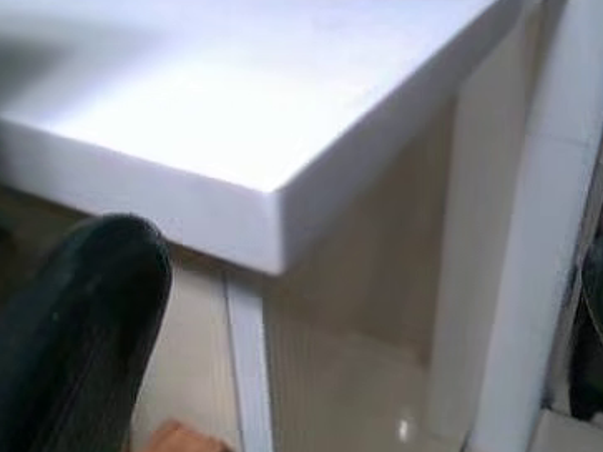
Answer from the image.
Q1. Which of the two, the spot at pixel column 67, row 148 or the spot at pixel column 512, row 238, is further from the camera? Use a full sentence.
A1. Out of the spot at pixel column 67, row 148 and the spot at pixel column 512, row 238, the one further from the camera is the spot at pixel column 512, row 238.

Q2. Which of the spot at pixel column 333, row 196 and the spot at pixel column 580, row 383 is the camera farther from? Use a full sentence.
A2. Depth comparison of the spot at pixel column 333, row 196 and the spot at pixel column 580, row 383: the farther is the spot at pixel column 580, row 383.

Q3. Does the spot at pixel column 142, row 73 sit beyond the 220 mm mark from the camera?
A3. yep

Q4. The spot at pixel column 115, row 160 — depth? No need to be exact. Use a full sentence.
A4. The distance between the lens and the spot at pixel column 115, row 160 is 254 mm.

